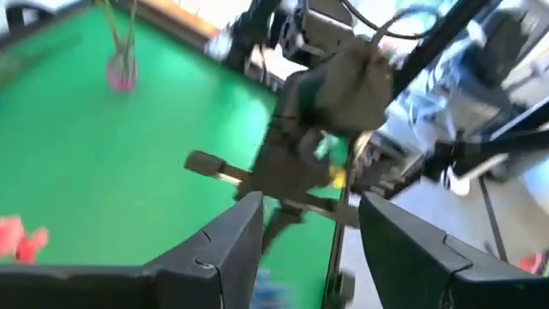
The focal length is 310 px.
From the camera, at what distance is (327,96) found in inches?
9.89

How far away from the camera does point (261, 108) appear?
775 mm

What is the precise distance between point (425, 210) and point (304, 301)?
2.050 metres

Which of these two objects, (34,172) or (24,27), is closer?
(34,172)

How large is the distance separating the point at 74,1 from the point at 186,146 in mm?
449

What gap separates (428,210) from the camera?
228.4cm

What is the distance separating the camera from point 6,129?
476 millimetres

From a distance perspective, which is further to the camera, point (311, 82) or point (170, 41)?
point (170, 41)

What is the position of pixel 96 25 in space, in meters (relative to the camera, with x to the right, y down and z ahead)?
(-0.401, -0.291, 0.687)

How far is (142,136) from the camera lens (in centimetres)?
57.8

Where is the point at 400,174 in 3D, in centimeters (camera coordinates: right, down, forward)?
(36.1, 5.7, 88.8)

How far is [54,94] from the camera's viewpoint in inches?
21.49

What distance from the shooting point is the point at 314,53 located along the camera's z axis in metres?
0.338

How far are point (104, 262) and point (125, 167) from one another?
0.528 feet

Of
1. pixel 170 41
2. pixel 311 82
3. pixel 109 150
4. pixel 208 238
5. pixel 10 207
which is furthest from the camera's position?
pixel 170 41

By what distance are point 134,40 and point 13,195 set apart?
0.414 m

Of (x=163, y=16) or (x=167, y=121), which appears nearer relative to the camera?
(x=167, y=121)

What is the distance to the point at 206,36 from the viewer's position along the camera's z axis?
0.823m

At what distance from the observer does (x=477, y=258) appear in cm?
6.1

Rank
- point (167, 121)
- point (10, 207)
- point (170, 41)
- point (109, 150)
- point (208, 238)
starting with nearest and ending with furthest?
point (208, 238)
point (10, 207)
point (109, 150)
point (167, 121)
point (170, 41)

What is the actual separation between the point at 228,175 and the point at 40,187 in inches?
13.02

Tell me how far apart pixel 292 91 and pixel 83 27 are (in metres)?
0.614

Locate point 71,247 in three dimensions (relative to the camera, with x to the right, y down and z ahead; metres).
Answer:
(-0.282, 0.129, 0.426)
